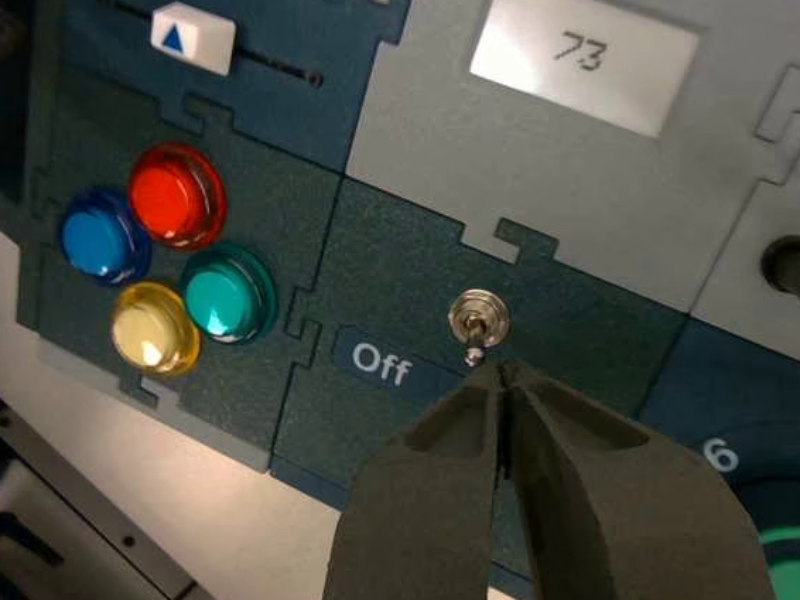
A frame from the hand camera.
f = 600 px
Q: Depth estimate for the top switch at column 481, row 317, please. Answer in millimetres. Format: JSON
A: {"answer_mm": 166}
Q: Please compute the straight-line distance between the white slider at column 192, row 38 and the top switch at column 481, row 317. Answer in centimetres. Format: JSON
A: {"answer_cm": 10.5}
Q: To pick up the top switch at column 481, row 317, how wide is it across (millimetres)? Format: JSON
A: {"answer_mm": 18}
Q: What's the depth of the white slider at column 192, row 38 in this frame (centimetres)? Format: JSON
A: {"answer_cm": 15.3}
